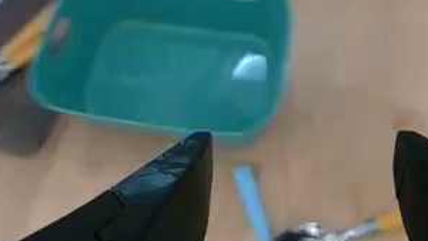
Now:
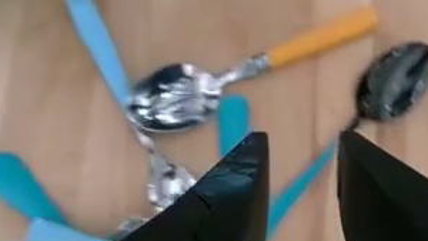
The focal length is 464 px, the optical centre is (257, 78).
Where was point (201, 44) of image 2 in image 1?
[327, 206]
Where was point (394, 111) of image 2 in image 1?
out of view
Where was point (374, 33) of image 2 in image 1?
out of view
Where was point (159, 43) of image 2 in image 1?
[295, 204]
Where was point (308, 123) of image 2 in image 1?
out of view
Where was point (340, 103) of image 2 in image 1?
out of view
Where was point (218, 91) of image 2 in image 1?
out of view
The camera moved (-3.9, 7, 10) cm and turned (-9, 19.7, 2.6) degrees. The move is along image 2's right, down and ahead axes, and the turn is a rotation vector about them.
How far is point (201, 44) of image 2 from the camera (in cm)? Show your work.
Same point in image 1: (327, 206)
Lens distortion: small
With the camera's turn undone = (327, 206) rotated by (9, -19.7, -2.6) degrees = (170, 131)
Shift in y = 131 − 44 = 87 px
Pixels from centre = 131 − 78 = 53 px
Depth = (focal length × move down − pixels from centre × move ahead) ÷ shift = (464 × 7 − 53 × 10) ÷ 87 = (3248 − 530) ÷ 87 = 2718 ÷ 87 = 31.2 cm
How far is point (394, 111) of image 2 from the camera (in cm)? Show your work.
Same point in image 1: out of view, so can't triangulate
Depth by eye ≈ 31.5 cm
